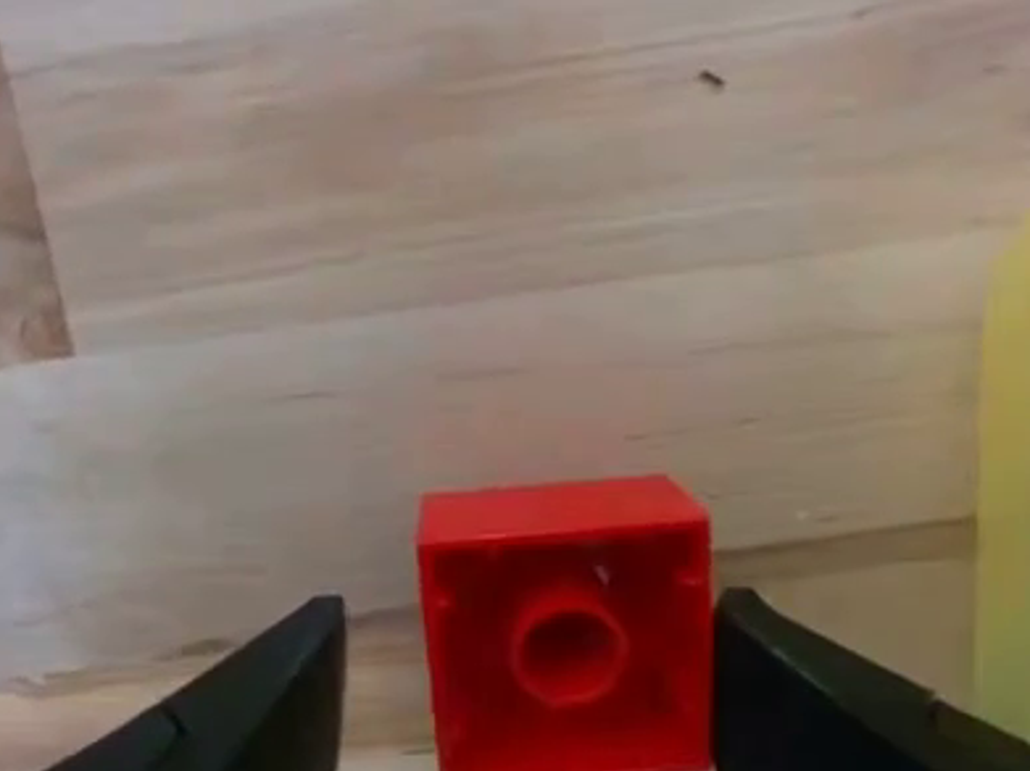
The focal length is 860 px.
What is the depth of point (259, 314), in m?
0.108
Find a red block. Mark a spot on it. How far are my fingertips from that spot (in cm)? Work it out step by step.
Where the fingertips would meet: at (521, 627), depth ≈ 11.0 cm
Red block: at (559, 564), depth ≈ 10.0 cm
Ahead = object depth - fingertip depth = 10.0 - 11.0 = -1.0 cm
Right of the fingertips ≈ 0.4 cm
Down from the fingertips ≈ -0.9 cm
Distance = √(ahead² + right² + down²) = √((-1.0)² + 0.4² + (-0.9)²) = 1.4 cm
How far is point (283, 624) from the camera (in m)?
0.096
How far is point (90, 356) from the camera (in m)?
0.109
